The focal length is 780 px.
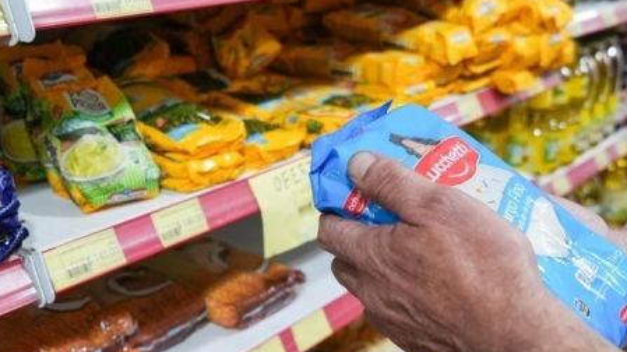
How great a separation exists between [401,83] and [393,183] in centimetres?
95

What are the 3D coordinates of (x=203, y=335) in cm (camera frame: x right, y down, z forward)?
(-21, 30, 146)

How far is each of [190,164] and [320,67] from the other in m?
0.70

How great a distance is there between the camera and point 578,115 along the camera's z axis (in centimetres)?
250

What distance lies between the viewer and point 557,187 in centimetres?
230

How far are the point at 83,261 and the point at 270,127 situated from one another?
0.50 m

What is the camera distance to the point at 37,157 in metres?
1.29

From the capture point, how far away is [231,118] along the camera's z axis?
1.38 metres

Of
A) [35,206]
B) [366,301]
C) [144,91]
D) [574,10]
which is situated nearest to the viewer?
[366,301]

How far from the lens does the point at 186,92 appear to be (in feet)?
5.00

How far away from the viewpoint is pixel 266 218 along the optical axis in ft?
4.34

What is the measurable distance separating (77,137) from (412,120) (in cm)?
53

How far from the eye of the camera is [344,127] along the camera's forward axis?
3.27ft

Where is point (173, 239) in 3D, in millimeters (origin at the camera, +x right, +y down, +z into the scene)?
(-213, 97, 1177)

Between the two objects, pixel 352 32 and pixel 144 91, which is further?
pixel 352 32

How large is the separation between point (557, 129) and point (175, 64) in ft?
4.12

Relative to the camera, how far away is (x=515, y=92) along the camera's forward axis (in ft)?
6.43

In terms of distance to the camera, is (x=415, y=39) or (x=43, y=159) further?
(x=415, y=39)

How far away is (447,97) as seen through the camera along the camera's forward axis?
1.85 meters

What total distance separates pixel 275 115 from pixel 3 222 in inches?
26.7

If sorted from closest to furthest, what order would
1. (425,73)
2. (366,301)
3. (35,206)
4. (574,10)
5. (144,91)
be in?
(366,301), (35,206), (144,91), (425,73), (574,10)

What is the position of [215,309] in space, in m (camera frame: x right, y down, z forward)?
(-0.19, 0.26, 1.49)

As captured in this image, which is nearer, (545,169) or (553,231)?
(553,231)
